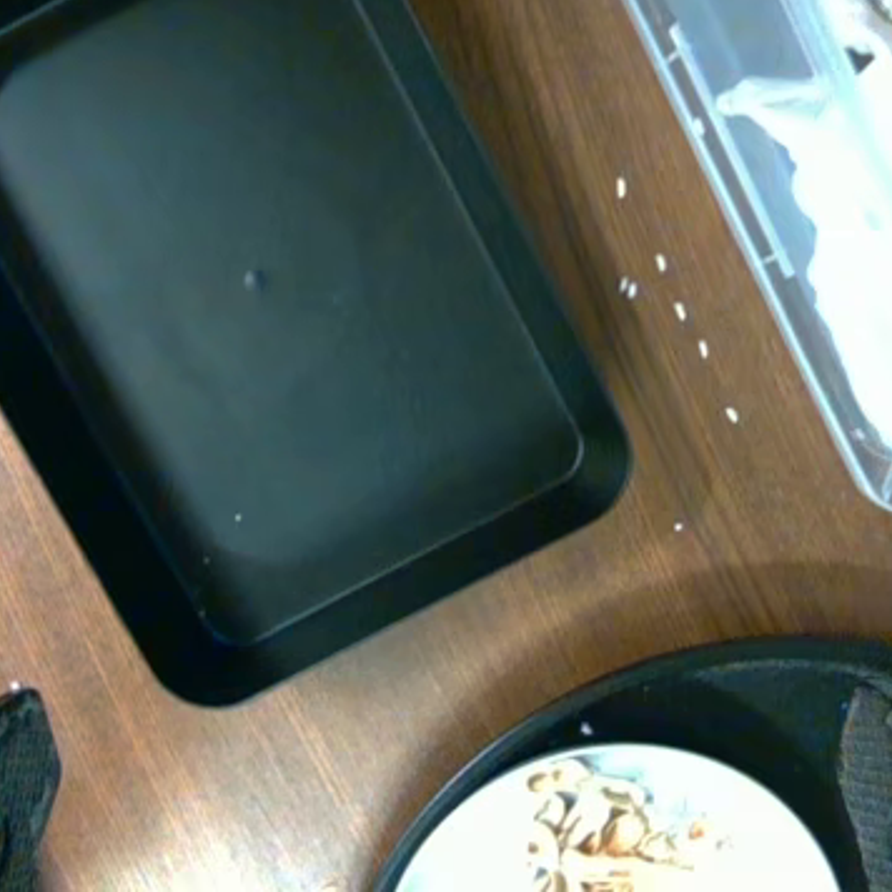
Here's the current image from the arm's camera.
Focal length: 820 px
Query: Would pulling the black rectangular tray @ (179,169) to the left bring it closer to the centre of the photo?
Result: No
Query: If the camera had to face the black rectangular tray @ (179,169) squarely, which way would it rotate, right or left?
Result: Left
